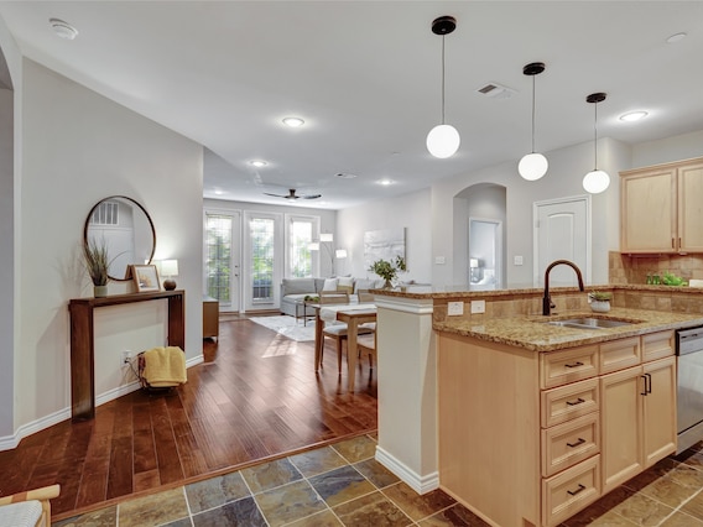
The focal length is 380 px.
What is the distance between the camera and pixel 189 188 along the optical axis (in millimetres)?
4435

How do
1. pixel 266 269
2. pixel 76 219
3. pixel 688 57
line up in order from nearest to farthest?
pixel 688 57 → pixel 76 219 → pixel 266 269

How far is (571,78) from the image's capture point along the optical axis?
2.92 m

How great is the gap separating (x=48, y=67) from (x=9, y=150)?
807mm

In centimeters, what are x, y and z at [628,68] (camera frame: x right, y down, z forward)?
(205, -145, 277)

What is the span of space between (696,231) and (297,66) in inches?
164

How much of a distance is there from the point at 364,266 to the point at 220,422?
6.50 meters

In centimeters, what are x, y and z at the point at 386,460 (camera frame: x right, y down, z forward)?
(22, 120, 228)

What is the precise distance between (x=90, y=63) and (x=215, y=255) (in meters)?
6.15

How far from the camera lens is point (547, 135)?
13.8ft

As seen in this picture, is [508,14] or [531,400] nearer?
[531,400]

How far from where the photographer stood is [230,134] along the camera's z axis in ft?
13.9

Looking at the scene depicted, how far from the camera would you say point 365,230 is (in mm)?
9177

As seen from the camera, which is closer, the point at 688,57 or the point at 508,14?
the point at 508,14

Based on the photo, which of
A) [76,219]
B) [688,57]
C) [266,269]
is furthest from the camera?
[266,269]

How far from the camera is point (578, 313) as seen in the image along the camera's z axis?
8.77 feet

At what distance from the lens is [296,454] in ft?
8.06

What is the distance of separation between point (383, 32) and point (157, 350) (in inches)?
131

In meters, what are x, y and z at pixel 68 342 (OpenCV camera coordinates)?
(-2.26, 0.63, 3.02)

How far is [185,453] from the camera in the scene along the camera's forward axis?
2.47 metres

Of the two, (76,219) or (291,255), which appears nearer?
(76,219)

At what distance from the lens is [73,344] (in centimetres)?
301

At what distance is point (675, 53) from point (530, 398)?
268cm
